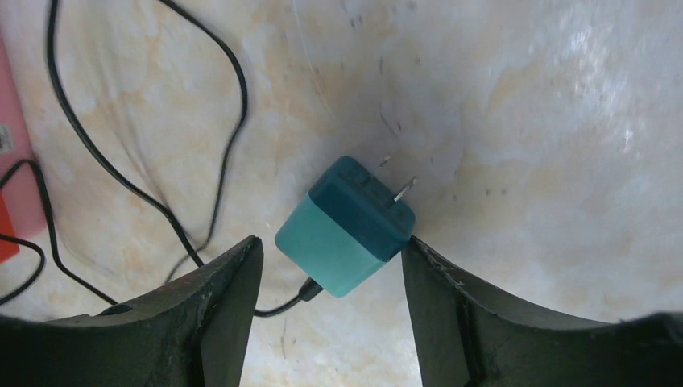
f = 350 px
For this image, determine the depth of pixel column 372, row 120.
14.0 cm
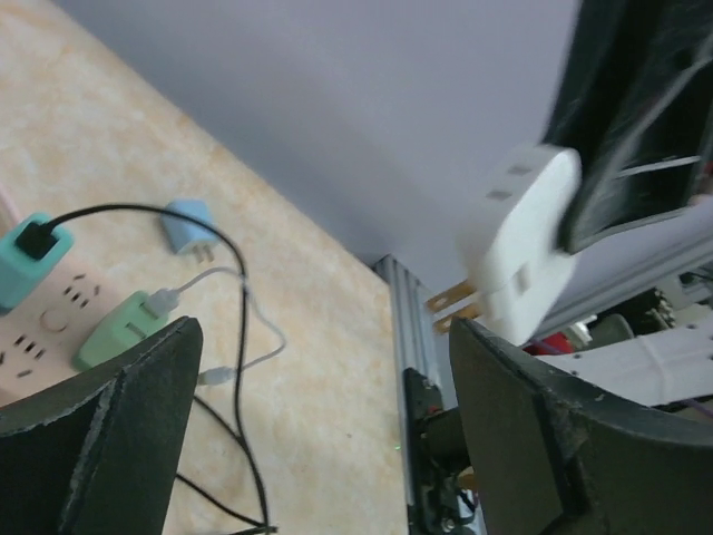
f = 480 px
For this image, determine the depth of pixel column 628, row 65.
20.4 cm
